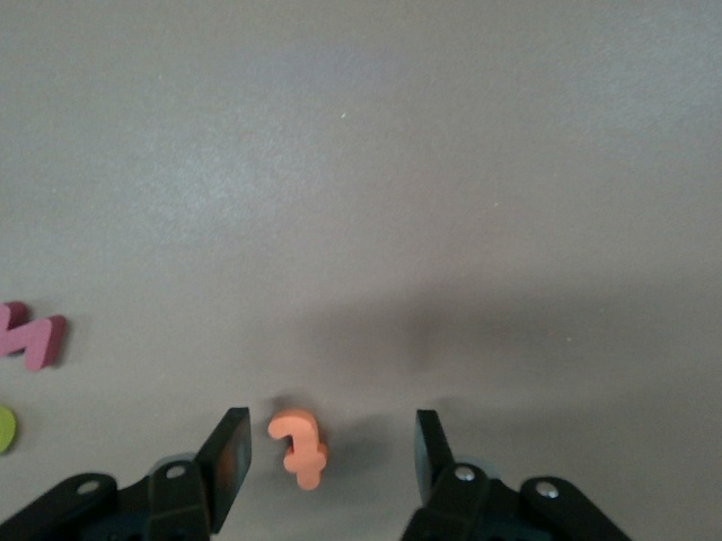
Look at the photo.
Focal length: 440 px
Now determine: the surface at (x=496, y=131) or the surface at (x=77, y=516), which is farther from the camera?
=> the surface at (x=496, y=131)
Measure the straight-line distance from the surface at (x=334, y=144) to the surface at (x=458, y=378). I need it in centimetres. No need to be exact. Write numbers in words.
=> eleven centimetres
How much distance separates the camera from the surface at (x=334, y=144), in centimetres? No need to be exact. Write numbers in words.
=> seventeen centimetres
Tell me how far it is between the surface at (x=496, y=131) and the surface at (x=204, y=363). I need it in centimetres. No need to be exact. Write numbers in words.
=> fifteen centimetres
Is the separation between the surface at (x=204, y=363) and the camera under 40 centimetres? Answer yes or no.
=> yes
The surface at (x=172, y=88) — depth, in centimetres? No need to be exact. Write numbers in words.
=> seventeen centimetres
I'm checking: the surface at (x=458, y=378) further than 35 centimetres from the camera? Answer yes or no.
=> no
